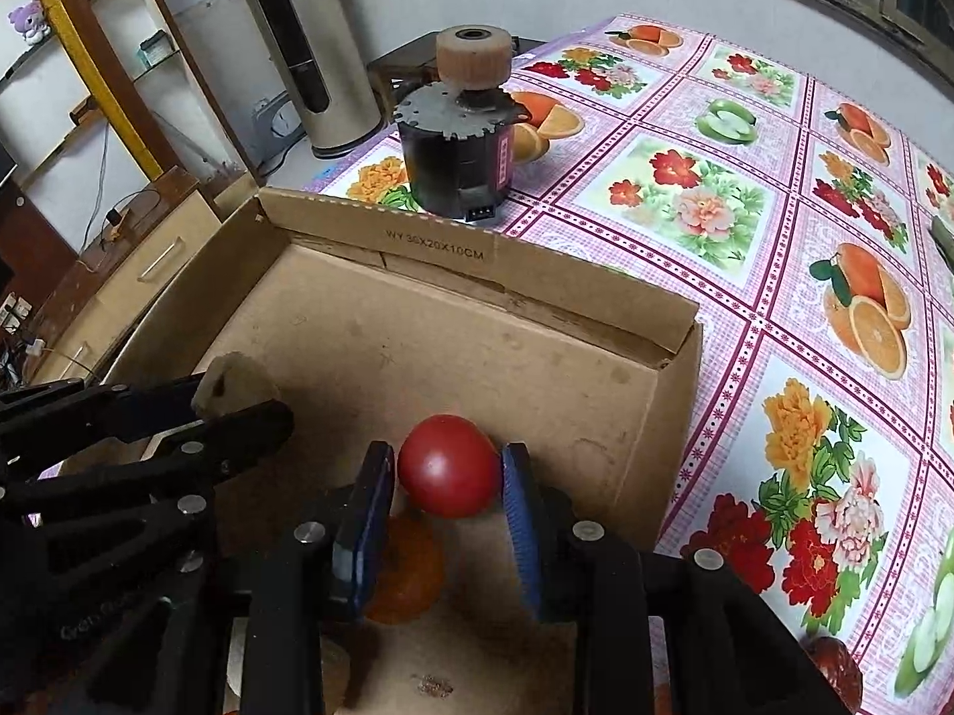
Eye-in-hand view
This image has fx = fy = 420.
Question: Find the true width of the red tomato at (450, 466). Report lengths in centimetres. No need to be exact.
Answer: 3 cm

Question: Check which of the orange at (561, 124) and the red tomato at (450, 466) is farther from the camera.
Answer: the orange

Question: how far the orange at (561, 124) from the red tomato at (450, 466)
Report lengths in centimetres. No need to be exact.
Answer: 24 cm

